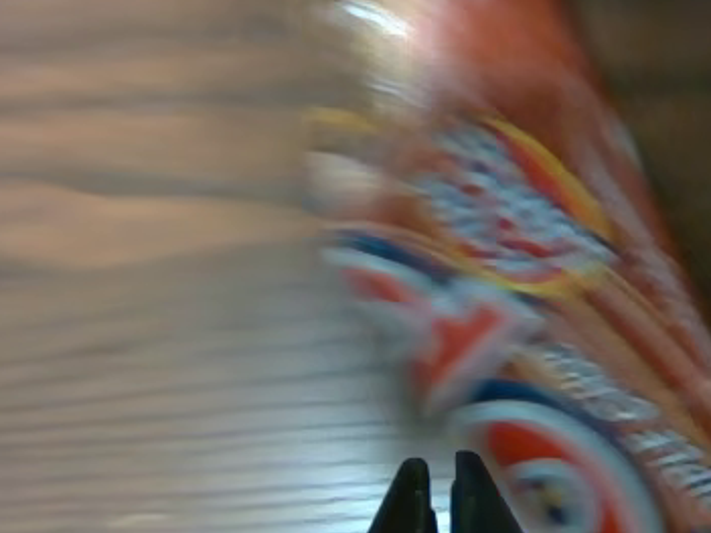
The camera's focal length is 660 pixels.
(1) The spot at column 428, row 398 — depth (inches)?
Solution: Around 4.4 in.
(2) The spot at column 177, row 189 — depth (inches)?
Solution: Around 5.4 in.
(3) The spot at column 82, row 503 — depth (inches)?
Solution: Around 5.8 in.
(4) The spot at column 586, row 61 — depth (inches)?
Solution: Around 4.4 in.
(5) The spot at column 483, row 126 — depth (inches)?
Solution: Around 4.4 in.
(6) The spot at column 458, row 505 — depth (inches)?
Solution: Around 3.0 in.
